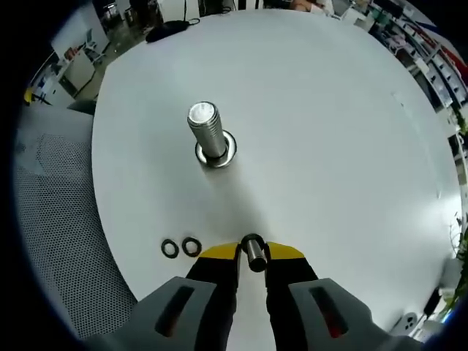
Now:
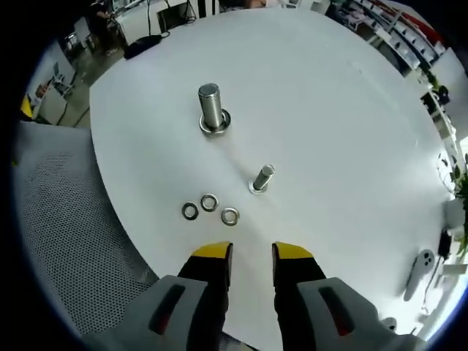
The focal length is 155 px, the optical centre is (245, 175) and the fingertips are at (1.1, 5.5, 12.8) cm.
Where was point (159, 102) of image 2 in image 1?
[164, 105]
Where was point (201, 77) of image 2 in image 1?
[219, 80]
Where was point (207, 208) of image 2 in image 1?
[189, 252]
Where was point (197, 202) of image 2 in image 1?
[179, 242]
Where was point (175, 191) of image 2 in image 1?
[163, 224]
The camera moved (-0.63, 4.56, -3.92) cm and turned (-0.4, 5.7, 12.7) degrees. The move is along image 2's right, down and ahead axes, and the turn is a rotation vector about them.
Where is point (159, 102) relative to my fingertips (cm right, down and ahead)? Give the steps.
In image 1: (164, 105)
Lens distortion: significant, but it mostly cancels in the depth
Corrected for the turn = (164, 105) rotated by (0.4, -5.7, -12.7) degrees = (128, 122)
Parallax in x = 128 − 159 = -31 px
Pixels from centre = 128 − 245 = -117 px
Depth = (focal length × move right − pixels from centre × move ahead) ÷ parallax = (155 × (-0.63) − (-117) × (-3.92)) ÷ (-31) = (-97.65 − 458.64) ÷ (-31) = -556.29 ÷ (-31) = 17.9 cm
Right of the camera ≈ -12.4 cm
Down from the camera ≈ -10.4 cm
Offset = (right, down, depth) − fingertips = (-12.4, -10.4, 17.9) − (1.1, 5.5, 12.8) = (-13.5, -15.9, 5.1) cm
Between the fingers? no
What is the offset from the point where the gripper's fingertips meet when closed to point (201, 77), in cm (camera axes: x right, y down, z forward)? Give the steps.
In image 1: (219, 80)
Lens distortion: too large to triangulate
Estimated depth ≈ 20.5 cm
Right of the camera ≈ -7.1 cm
Down from the camera ≈ -15.8 cm
Offset = (right, down, depth) − fingertips = (-7.1, -15.8, 20.5) − (1.1, 5.5, 12.8) = (-8.2, -21.3, 7.7) cm
Between the fingers? no
